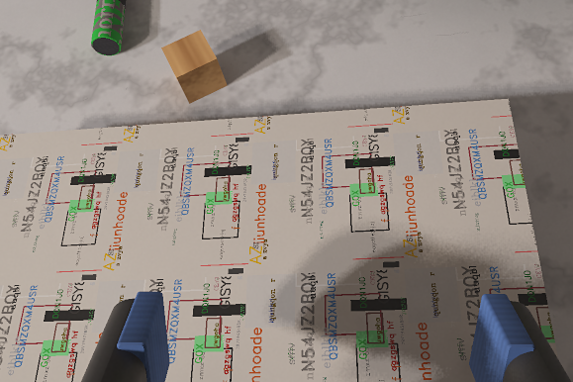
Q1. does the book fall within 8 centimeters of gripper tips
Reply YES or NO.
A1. YES

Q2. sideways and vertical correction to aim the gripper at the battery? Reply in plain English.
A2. 9.9 centimeters to the left and 5.9 centimeters up, then it's aligned.

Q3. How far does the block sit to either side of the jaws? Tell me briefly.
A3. Looks like 5.1 centimeters to the left.

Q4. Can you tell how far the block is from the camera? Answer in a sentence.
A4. The camera is 26.3 centimeters from the block.

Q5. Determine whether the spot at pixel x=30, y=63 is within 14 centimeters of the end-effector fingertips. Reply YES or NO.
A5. NO

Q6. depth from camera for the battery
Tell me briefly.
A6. 29.4 centimeters or so.

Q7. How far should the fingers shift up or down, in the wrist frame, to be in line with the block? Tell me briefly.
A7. 4.2 centimeters up relative to the gripper axis.

